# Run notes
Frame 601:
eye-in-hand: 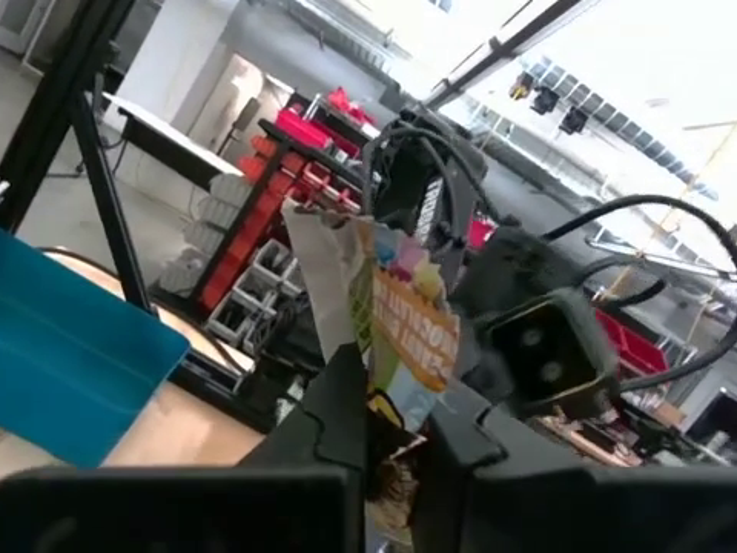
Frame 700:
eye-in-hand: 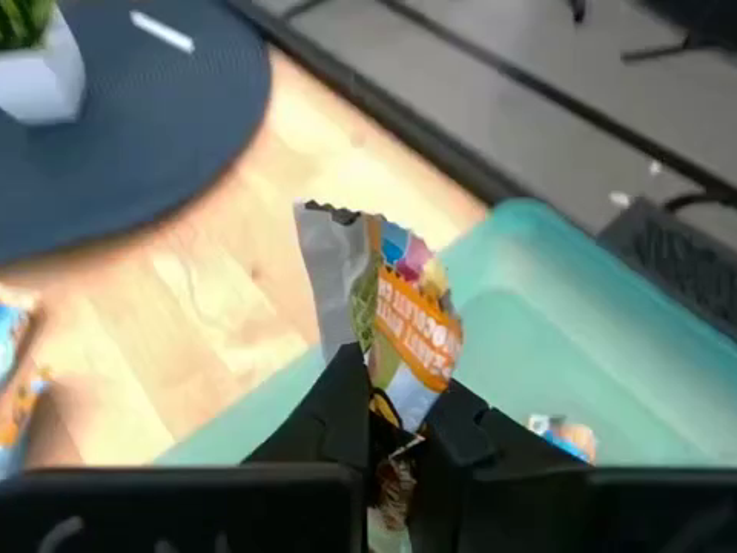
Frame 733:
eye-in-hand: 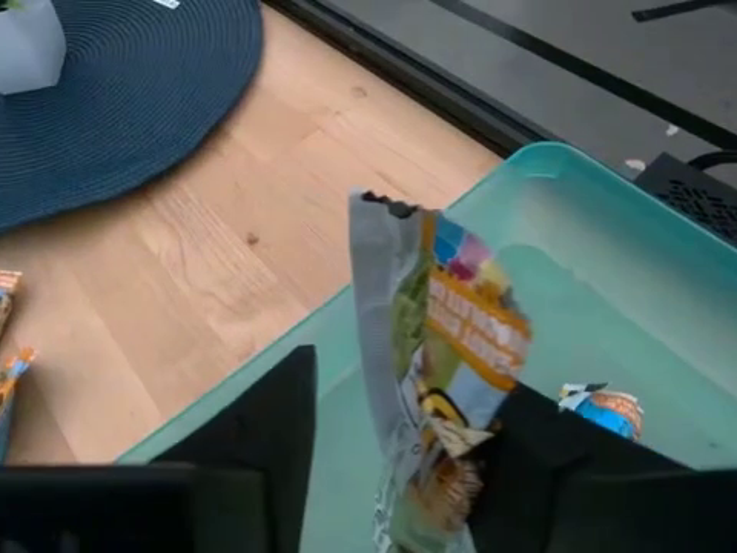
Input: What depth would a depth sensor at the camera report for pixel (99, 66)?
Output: 0.4 m.
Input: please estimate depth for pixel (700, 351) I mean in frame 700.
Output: Roughly 0.3 m.
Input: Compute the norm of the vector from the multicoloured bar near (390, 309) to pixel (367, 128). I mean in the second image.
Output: ~0.3 m
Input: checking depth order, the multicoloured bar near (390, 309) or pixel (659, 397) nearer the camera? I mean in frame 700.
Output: The multicoloured bar near (390, 309) is closer to the camera.
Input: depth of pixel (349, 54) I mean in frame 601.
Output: Depth: 4.4 m.
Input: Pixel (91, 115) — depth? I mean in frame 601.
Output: 0.5 m or so.
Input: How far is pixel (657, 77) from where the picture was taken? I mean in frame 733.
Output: The camera is 1.6 m from pixel (657, 77).
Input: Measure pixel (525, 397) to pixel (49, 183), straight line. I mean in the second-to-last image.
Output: Best guess: 0.4 m.
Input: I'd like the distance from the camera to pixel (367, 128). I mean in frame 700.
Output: Around 0.4 m.
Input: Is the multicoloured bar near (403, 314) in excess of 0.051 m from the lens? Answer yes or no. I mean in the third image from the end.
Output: Yes.
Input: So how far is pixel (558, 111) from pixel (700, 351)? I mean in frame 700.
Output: Roughly 0.2 m.
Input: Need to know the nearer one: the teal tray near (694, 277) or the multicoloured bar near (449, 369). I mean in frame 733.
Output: The multicoloured bar, it seems.
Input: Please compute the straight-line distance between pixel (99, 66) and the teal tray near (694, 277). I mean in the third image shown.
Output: It's about 0.4 m.
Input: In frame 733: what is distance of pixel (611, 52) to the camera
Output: About 1.6 m.
